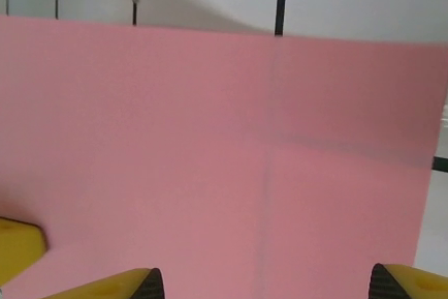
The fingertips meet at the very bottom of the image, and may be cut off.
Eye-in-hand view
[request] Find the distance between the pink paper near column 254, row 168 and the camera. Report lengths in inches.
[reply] 6.5 in.
